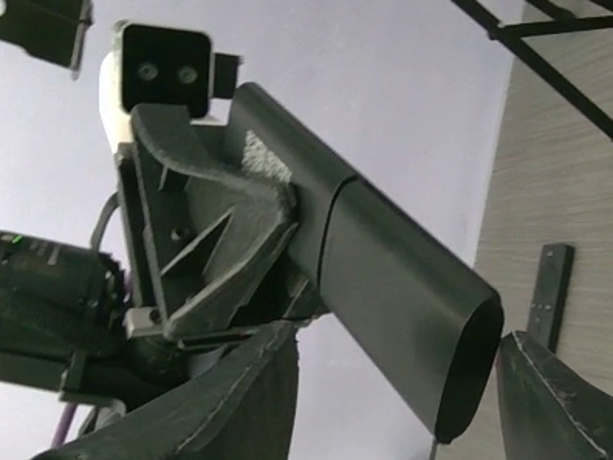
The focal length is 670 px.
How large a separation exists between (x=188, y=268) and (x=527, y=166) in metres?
0.530

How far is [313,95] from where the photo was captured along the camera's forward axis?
794mm

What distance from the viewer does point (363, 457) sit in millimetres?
799

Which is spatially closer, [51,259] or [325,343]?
[51,259]

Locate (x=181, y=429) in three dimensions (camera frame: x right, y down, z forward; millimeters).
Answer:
(-16, 26, 89)

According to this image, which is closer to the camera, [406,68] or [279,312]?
[279,312]

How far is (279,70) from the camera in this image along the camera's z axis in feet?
2.577

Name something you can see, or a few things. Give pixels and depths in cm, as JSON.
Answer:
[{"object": "flat black cover", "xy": [548, 296], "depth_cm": 58.5}]

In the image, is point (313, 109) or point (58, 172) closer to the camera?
point (58, 172)

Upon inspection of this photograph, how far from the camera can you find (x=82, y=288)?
0.343 meters

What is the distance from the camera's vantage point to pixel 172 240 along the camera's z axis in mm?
268

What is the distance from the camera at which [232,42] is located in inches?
30.48

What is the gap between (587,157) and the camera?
1.969 feet

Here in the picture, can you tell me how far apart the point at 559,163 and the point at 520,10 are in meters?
0.254

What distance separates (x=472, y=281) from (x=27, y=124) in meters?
0.665

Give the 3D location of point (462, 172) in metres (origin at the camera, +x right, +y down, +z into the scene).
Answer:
(0.198, -0.073, 0.837)

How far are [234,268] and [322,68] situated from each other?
1.997 feet

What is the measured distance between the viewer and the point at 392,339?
0.525ft
